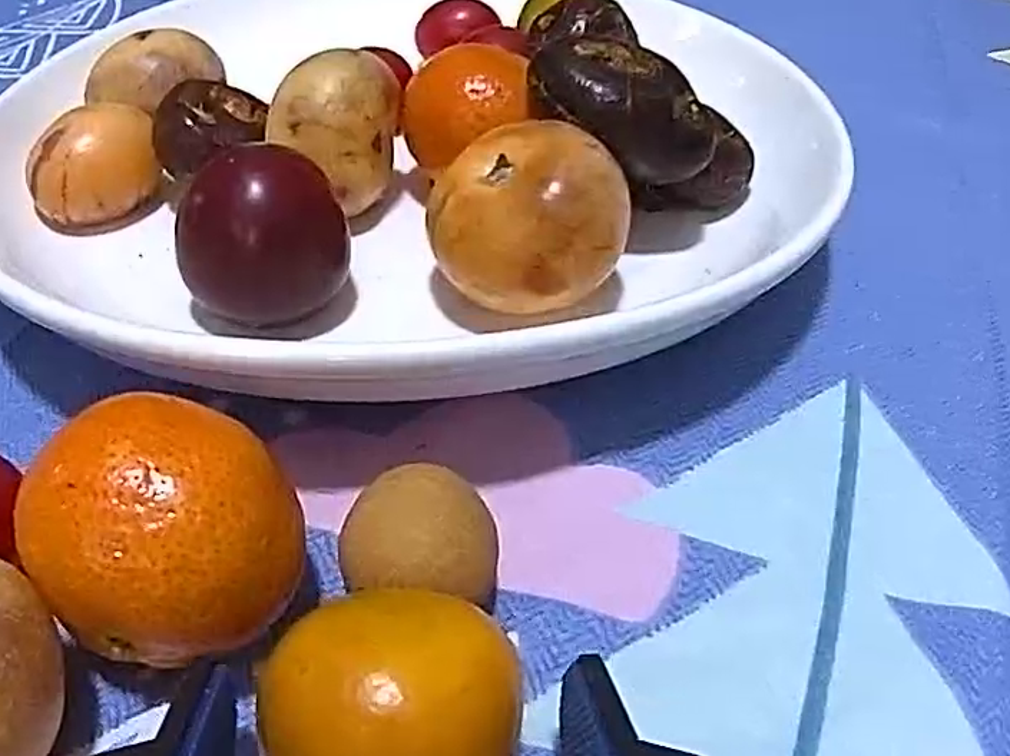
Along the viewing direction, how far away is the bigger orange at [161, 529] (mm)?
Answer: 123
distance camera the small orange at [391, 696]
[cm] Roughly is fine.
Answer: 11
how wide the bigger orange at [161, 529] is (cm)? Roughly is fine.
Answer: 4
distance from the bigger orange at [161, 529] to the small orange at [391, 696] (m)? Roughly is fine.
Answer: 0.04
